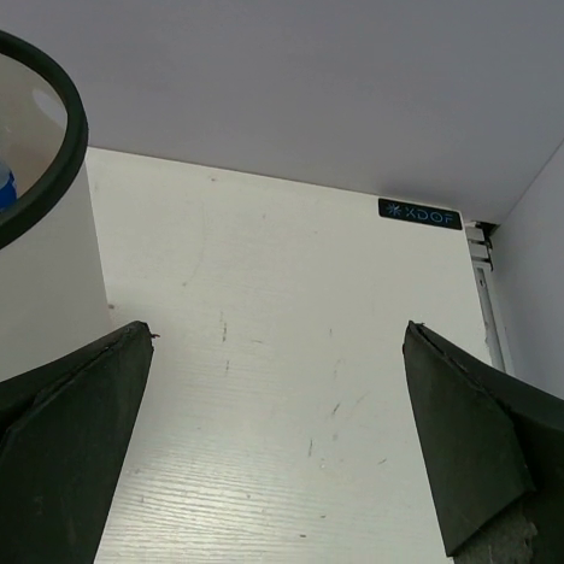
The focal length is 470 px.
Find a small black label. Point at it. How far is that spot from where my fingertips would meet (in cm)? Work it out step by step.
Where the fingertips would meet: pixel (276, 334), depth ≈ 14.9 cm
Small black label: pixel (391, 209), depth ≈ 60.0 cm
Ahead = object depth - fingertip depth = 60.0 - 14.9 = 45.1 cm
Right of the fingertips ≈ 12.6 cm
Down from the fingertips ≈ -10.9 cm
Straight-line distance = sqrt(ahead^2 + right^2 + down^2) = sqrt(45.1^2 + 12.6^2 + (-10.9)^2) = 48.1 cm
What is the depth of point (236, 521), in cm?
36.4
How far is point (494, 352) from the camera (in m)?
0.518
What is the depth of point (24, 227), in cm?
20.3
